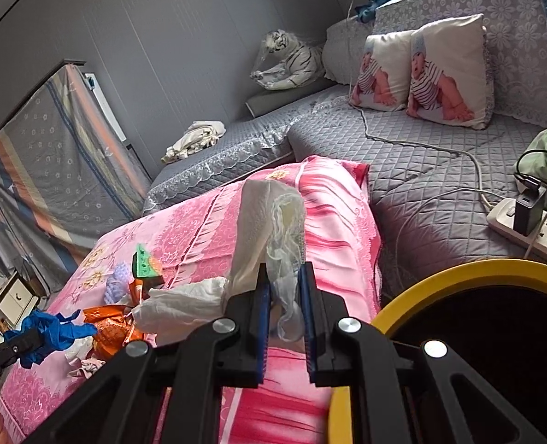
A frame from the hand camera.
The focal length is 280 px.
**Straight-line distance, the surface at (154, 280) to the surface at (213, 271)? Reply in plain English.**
Going straight from the surface at (154, 280) to the surface at (213, 271) covers 10.4 centimeters.

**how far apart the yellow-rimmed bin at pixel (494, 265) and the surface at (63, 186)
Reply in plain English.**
From the yellow-rimmed bin at pixel (494, 265) to the surface at (63, 186) it is 258.0 centimeters.

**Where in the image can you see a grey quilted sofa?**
(425, 176)

